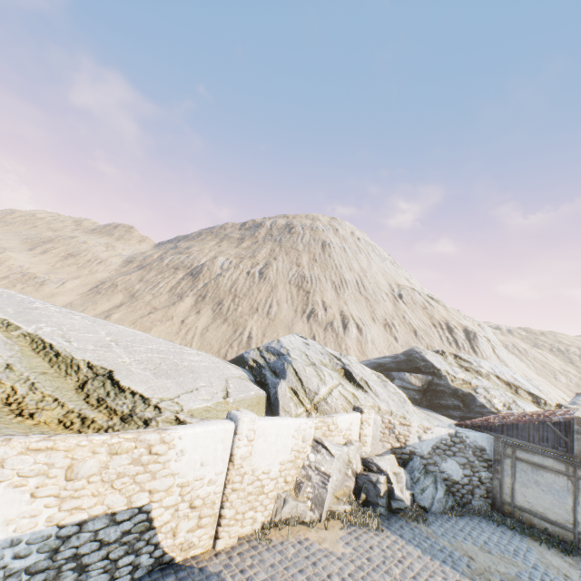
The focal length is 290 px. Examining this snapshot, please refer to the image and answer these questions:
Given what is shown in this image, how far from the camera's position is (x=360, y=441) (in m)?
12.1

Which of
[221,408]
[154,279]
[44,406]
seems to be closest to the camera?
[44,406]

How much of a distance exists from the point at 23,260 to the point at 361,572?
78609 mm

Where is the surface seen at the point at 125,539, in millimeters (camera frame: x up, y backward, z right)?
(-5211, -6074, -3445)

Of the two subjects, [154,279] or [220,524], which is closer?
[220,524]

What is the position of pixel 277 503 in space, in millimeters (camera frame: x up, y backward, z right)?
(-6532, -8914, -404)

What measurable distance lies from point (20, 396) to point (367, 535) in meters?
11.0

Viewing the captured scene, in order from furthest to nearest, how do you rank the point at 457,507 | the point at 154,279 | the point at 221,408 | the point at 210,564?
the point at 154,279, the point at 457,507, the point at 221,408, the point at 210,564

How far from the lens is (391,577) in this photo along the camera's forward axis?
7449 millimetres

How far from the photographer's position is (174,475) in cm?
681

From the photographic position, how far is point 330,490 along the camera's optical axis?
985 centimetres

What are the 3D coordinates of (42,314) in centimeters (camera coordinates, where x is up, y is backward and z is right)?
(-88, -1064, -909)

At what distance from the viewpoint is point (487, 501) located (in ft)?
39.1

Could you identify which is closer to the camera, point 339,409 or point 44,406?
point 44,406

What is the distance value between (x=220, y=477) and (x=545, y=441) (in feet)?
40.2

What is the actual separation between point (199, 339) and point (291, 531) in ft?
115

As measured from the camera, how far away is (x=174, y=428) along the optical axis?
22.8 ft

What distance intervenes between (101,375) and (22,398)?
1914mm

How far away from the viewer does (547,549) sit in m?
9.95

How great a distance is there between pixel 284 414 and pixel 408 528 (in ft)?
18.5

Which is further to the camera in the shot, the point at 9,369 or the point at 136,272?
the point at 136,272

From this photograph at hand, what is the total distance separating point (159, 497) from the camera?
657 centimetres

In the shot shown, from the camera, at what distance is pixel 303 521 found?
362 inches
